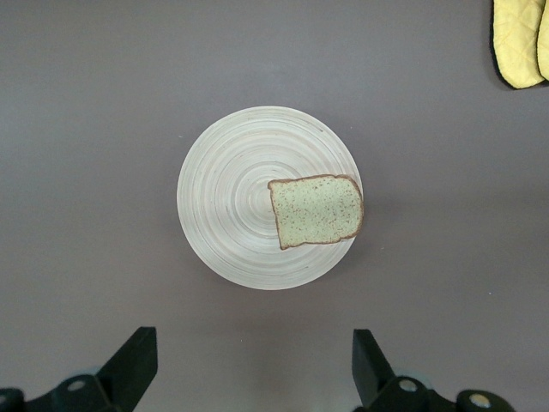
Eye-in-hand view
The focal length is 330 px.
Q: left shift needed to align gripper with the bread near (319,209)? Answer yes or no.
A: no
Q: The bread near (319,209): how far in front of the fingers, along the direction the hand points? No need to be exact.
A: ~36 cm
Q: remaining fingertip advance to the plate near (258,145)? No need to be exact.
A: ~38 cm
